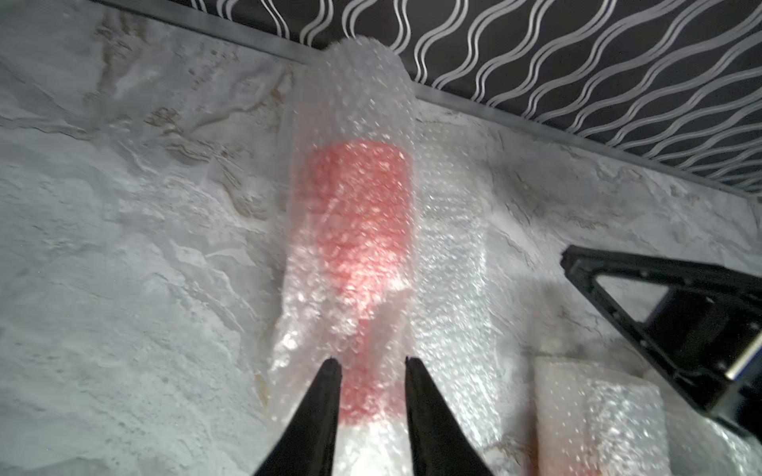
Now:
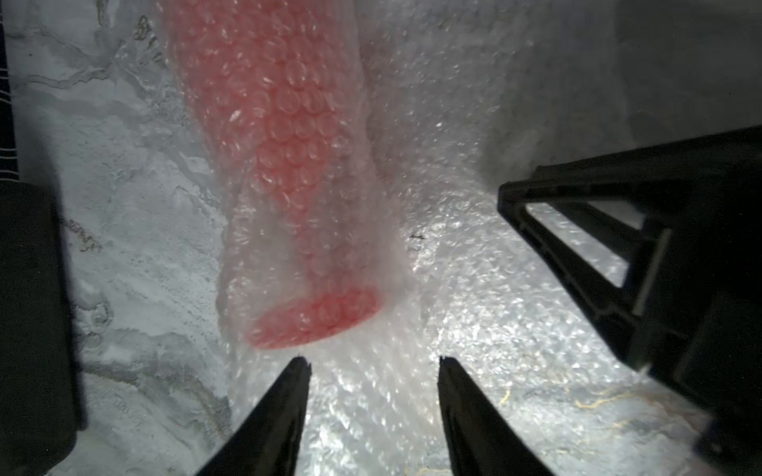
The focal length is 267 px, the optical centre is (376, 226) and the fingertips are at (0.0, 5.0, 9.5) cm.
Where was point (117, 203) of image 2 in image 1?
[40, 278]
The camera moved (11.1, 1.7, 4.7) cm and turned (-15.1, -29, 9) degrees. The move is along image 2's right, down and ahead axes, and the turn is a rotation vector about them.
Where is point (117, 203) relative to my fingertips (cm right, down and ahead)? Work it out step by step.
Match in image 1: (40, 278)
Lens distortion: small
With the camera's turn undone = (40, 278) rotated by (15.1, 29, -9) degrees = (272, 227)
Shift in x = 272 - 117 = 155 px
Pixels from centre = 272 - 376 = -104 px
Depth = (focal length * move right - pixels from centre * move ahead) / shift = (267 * 11.1 - (-104) * 4.7) / 155 = (2963.7 - (-488.8)) / 155 = 3452.5 / 155 = 22.3 cm
Right of the camera = (x - centre x) * depth / focal length = (117 - 376) * 22.3 / 267 = -21.6 cm
Down from the camera = (y - centre y) * depth / focal length = (203 - 226) * 22.3 / 267 = -1.9 cm
From the fingertips = (right, down, depth) - fingertips = (-21.6, -1.9, 22.3) - (0.0, 5.0, 9.5) = (-21.6, -6.9, 12.8) cm
Would the fingertips close on that exact spot? no
